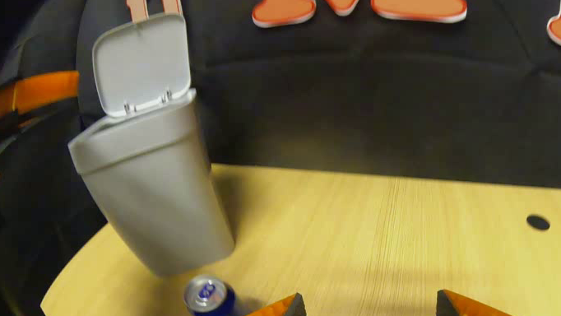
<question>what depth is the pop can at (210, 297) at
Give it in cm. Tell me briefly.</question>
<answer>26.7 centimetres.</answer>
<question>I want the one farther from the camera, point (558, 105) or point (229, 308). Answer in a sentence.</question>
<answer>Point (558, 105) is the more distant one.</answer>
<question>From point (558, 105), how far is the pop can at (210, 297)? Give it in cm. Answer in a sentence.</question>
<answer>They're about 75.1 centimetres apart.</answer>
